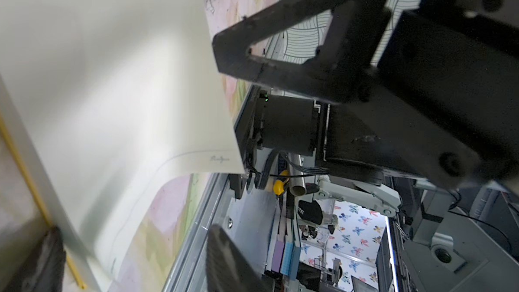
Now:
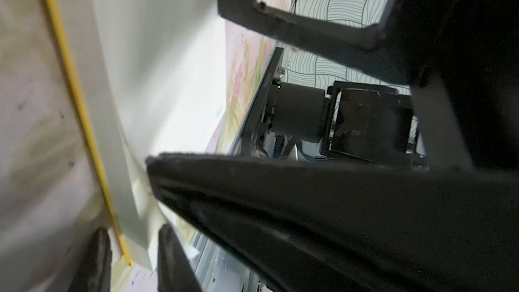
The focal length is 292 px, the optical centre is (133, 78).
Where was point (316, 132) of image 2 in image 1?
[308, 145]
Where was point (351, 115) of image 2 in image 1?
[344, 124]
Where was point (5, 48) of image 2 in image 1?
out of view
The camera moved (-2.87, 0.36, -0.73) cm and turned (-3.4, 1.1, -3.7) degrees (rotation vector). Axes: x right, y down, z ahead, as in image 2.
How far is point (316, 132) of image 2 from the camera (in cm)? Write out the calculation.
Same point in image 1: (308, 145)
Lens distortion: small
Corrected for the turn = (308, 145) rotated by (3.4, -1.1, 3.7) degrees = (294, 137)
Disparity in x = 294 − 316 = -22 px
Pixels from centre = 294 − 133 = 161 px
Depth = (focal length × move right − pixels from centre × move ahead) / disparity = (292 × (-2.87) − 161 × (-0.73)) / (-22) = (-838.04 − (-117.53)) / (-22) = -720.51 / (-22) = 32.8 cm
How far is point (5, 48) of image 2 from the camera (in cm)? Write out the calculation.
Same point in image 1: out of view, so can't triangulate
Depth by eye ≈ 5.4 cm
